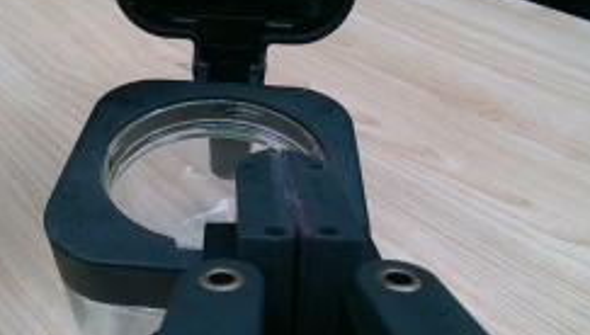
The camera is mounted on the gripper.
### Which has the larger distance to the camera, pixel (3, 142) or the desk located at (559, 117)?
desk located at (559, 117)

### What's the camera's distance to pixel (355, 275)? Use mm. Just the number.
75

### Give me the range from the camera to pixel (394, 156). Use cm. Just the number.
27.6

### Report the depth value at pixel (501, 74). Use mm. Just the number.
353

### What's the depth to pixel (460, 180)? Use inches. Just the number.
10.5

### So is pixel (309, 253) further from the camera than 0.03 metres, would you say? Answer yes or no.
yes

